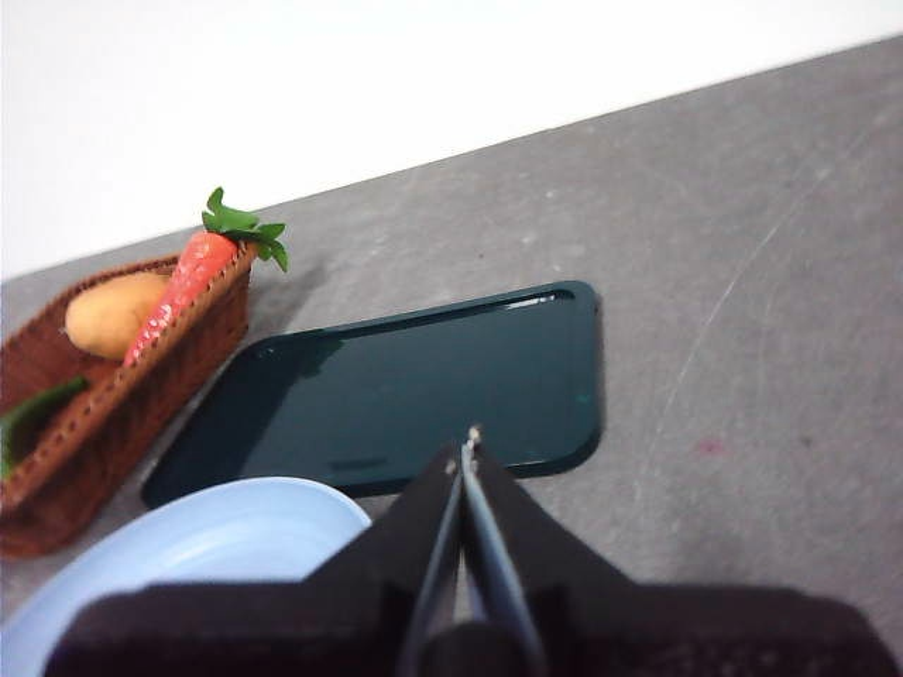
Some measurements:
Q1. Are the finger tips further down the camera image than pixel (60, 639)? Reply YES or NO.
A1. NO.

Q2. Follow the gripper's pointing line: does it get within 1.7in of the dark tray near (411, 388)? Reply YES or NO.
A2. NO

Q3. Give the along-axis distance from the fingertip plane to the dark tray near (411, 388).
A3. The dark tray near (411, 388): 9.3in.

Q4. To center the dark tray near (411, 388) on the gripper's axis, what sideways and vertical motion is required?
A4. The gripper should go 1.2in left and 3.7in down.

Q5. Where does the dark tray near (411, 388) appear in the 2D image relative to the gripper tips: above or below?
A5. The dark tray near (411, 388) appears above the gripper tips in the 2D image.

